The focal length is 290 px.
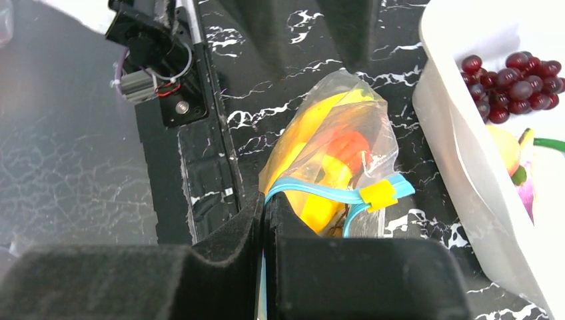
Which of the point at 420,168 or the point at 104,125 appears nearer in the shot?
the point at 420,168

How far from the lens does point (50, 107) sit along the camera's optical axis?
0.470 metres

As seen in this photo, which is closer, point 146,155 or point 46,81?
point 146,155

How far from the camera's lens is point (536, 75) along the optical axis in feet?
1.086

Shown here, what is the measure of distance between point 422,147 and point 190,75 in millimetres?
345

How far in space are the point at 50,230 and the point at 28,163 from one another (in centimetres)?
12.0

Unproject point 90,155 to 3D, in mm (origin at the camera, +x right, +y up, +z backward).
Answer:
(-296, 12, -440)

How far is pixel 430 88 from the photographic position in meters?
0.304

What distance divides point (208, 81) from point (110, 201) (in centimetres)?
22.7

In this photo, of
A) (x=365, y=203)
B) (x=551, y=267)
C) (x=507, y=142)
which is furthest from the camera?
(x=507, y=142)

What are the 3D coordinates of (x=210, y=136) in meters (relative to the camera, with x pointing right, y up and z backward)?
(-0.105, 0.039, -0.420)

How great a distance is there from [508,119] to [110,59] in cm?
58.4

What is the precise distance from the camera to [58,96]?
47.3cm

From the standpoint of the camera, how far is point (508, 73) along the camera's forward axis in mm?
316

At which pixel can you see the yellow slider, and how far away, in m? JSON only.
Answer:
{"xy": [378, 195], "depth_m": 0.128}

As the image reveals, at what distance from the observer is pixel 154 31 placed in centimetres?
32.5

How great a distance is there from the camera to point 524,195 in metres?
0.299

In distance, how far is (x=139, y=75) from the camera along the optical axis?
0.448 m
